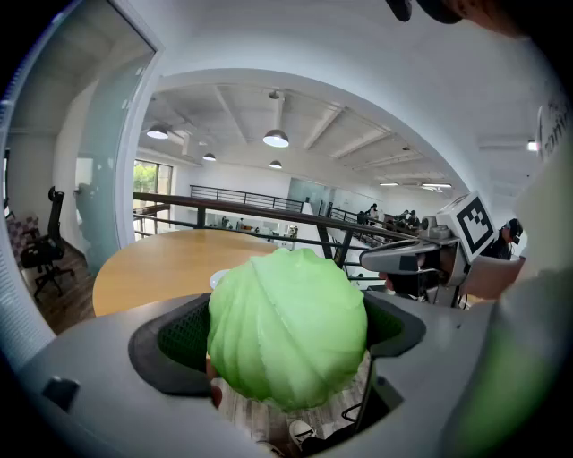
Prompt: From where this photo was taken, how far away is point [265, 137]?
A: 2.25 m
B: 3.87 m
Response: A: 2.25 m

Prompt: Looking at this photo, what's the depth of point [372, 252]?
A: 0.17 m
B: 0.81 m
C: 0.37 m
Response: A: 0.17 m

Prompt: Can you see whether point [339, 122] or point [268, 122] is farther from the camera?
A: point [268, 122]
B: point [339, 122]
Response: A: point [268, 122]

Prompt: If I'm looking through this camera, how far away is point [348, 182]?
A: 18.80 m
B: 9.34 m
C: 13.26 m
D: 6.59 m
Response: D: 6.59 m

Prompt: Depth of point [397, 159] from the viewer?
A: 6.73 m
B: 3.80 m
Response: B: 3.80 m

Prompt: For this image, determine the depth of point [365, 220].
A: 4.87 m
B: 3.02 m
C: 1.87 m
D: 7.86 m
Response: A: 4.87 m

